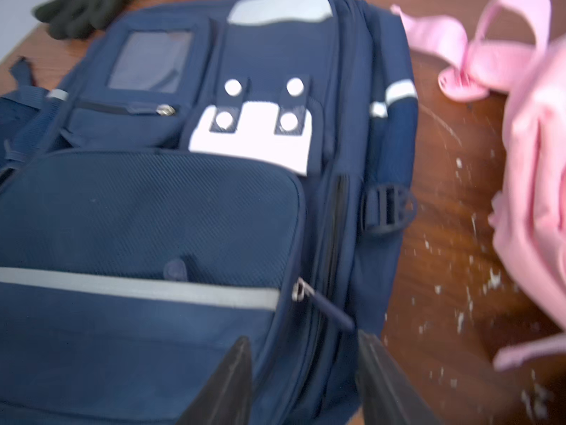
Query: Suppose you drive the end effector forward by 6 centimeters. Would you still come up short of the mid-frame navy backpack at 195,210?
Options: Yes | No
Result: Yes
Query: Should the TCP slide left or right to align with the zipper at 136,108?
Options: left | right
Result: left
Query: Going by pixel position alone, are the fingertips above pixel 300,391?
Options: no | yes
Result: yes
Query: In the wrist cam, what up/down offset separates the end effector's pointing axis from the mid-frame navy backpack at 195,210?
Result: Up 1.1 centimeters.
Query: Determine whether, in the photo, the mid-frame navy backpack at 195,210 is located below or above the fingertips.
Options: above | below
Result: above
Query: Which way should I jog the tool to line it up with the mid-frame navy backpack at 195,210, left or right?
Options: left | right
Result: left
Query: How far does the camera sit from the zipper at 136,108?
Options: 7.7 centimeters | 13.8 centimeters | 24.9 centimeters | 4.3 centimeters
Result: 24.9 centimeters
